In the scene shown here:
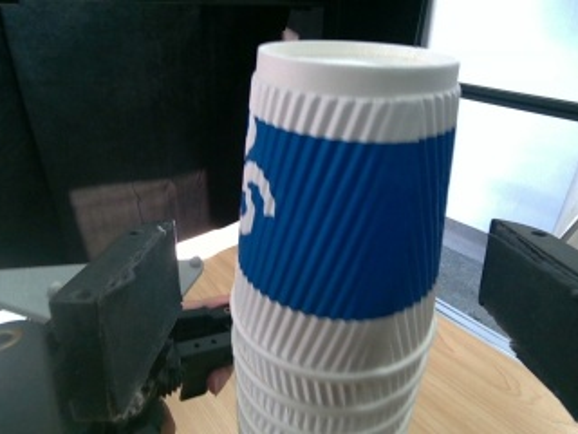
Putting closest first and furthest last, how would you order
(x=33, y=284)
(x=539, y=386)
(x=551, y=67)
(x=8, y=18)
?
(x=33, y=284) → (x=539, y=386) → (x=8, y=18) → (x=551, y=67)

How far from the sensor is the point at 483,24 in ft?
4.885

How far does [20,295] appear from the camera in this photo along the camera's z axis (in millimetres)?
147

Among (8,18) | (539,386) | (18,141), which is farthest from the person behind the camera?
(18,141)

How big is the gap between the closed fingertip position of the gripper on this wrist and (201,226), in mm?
1495

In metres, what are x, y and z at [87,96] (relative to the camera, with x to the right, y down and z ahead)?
(-0.581, -0.347, 1.138)

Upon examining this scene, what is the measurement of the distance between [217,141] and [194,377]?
132.6 centimetres

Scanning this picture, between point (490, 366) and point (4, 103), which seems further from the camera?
point (4, 103)

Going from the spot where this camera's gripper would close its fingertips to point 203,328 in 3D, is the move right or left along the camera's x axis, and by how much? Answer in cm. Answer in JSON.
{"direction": "left", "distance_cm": 6.1}

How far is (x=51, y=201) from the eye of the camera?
120.1cm

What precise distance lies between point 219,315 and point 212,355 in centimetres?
2.6

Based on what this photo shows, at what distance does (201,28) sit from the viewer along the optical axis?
125.1cm

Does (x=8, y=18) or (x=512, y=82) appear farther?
(x=512, y=82)

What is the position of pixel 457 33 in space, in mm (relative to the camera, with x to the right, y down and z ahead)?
(681, -740, 1562)

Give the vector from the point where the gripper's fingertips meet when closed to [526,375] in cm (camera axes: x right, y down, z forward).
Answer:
(27.1, 18.1, 34.6)

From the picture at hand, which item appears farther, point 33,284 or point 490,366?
point 490,366

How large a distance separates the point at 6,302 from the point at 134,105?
1202mm

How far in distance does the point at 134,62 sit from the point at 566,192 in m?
1.617

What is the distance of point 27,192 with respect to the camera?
1149 mm

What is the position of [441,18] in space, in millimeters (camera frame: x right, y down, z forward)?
(624, -808, 1583)

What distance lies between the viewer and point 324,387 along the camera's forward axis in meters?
0.100

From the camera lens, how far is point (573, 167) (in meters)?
1.460

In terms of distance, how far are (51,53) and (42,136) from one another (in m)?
0.229

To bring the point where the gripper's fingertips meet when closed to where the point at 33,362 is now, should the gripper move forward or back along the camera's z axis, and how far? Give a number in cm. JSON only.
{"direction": "back", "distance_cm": 5.6}

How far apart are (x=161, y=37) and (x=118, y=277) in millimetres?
1294

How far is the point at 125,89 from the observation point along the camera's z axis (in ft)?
3.892

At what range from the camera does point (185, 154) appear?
1400 mm
